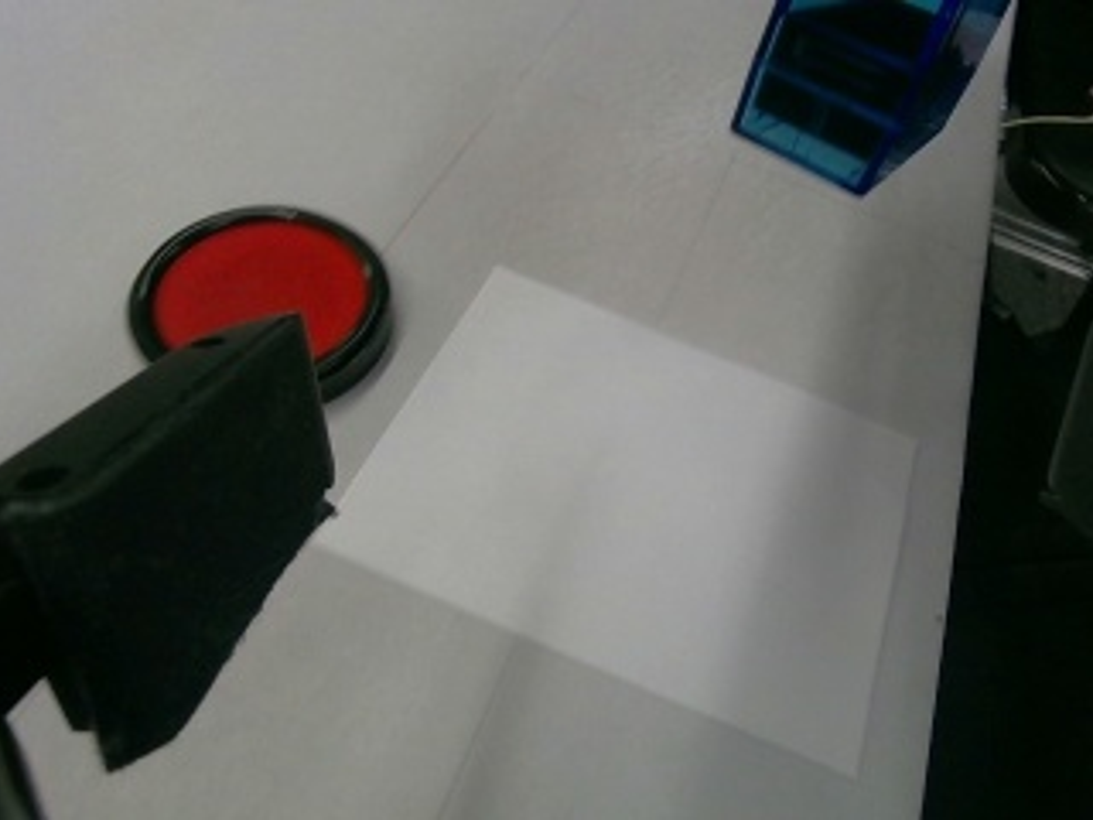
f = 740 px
### Distance of the paper at (619, 493) from the lens? Tell me briefly.
In camera coordinates, the paper at (619, 493) has a depth of 21.2 cm.

### How long is the paper at (619, 493) physically? Tell me briefly.
From one end to the other, the paper at (619, 493) is roughly 14.9 cm.

